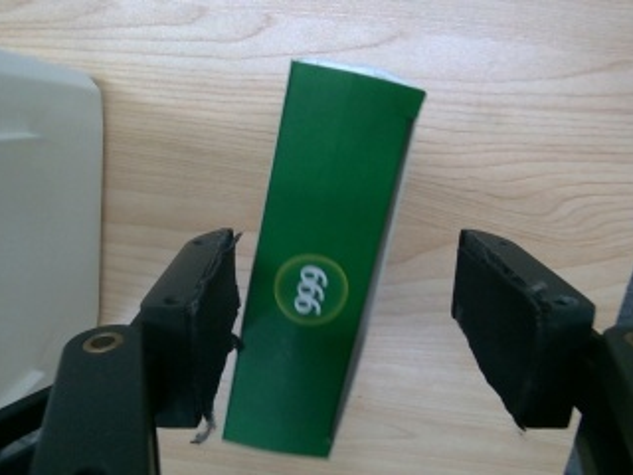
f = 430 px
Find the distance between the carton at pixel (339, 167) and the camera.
118 millimetres.
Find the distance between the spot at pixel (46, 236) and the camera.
184 millimetres.
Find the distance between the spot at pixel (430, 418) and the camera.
268 millimetres.
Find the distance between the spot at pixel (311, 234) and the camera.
123 millimetres.
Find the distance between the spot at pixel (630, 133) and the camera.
221 millimetres.
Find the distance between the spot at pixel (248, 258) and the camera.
242 millimetres.
